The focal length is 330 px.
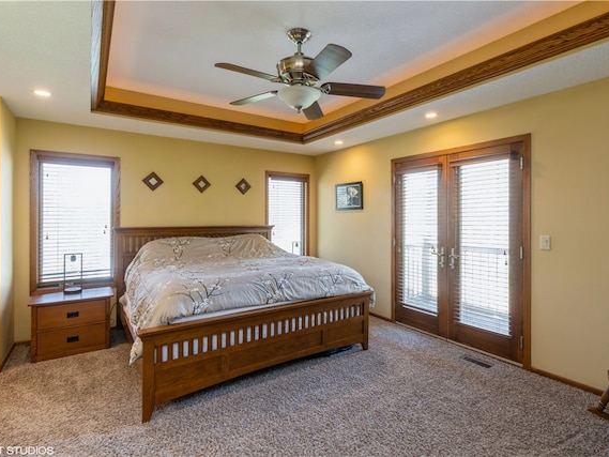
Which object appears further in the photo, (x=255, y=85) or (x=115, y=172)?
(x=115, y=172)

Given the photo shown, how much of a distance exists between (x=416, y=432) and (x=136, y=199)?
4069 millimetres

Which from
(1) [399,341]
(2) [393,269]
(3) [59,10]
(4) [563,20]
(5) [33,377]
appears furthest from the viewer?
(2) [393,269]

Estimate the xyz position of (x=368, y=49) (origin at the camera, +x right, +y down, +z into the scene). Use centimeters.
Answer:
(55, -154, 286)

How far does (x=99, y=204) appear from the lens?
4.24m

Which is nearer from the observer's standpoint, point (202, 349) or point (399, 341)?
point (202, 349)

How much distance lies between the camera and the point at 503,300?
3.31m

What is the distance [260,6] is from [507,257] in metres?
3.09

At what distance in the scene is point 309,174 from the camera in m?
5.98

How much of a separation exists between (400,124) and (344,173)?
4.96 feet

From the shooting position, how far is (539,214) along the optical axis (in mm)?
3022

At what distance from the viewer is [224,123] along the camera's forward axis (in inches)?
169

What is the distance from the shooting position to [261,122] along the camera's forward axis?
15.6 ft

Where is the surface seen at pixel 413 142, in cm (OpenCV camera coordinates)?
(139, -109, 423)

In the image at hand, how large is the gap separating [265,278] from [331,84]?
5.68 ft

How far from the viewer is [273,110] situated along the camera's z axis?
4524 millimetres

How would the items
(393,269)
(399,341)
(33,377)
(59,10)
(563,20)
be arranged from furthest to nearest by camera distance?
1. (393,269)
2. (399,341)
3. (33,377)
4. (563,20)
5. (59,10)

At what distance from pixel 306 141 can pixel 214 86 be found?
169 centimetres

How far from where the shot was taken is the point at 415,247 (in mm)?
4264

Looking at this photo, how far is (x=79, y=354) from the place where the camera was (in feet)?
11.3

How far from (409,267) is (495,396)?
1934mm

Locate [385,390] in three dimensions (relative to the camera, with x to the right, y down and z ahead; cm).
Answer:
(67, 133, 274)
